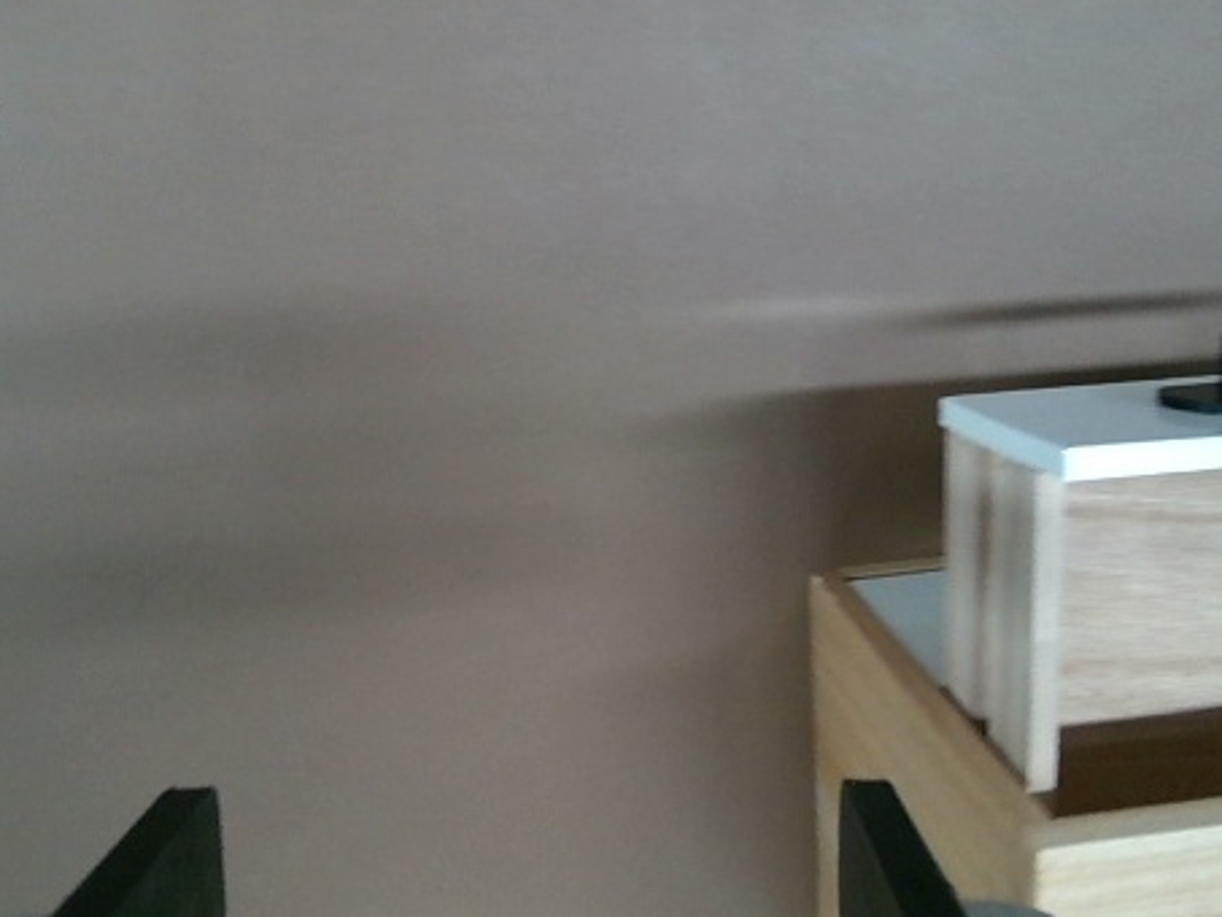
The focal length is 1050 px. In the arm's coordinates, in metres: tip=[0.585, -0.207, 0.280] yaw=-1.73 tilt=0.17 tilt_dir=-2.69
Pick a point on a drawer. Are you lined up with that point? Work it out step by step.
Drawer: at (1188, 556)
Going straight down, the gripper lands at: (509, 404)
Error right in the picture ≈ 0.229 m
Error up in the picture ≈ -0.036 m
Picture right, in the arm's axes = (cos(yaw), sin(yaw)) = (cos(-1.73), sin(-1.73)) = (-0.159, -0.987)
Picture up, in the arm's axes = (-sin(yaw), cos(yaw)) = (0.987, -0.159)
Move = error right × picture right + error up × picture up = 0.229 × (-0.159, -0.987) + (-0.036) × (0.987, -0.159) = (-0.072, -0.220) m
Target = tip + move = (0.585, -0.207) + (-0.072, -0.220) = (0.513, -0.427) m
Distance to move = √((-0.072)² + (-0.220)²) = 0.231 m
Lined up (within 0.02 m)? 0.231 ≥ 0.02, so no
